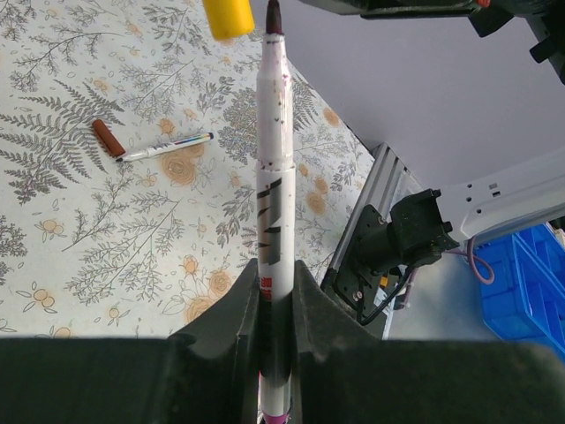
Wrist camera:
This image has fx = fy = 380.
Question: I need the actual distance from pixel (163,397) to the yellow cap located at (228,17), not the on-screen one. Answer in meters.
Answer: 0.083

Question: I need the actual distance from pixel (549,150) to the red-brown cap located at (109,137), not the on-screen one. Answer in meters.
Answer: 0.740

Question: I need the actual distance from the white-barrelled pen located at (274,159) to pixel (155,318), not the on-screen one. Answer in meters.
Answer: 0.305

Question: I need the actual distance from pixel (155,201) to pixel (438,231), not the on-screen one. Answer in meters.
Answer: 0.334

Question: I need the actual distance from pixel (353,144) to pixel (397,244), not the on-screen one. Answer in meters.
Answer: 0.265

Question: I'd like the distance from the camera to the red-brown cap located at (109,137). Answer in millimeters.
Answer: 386

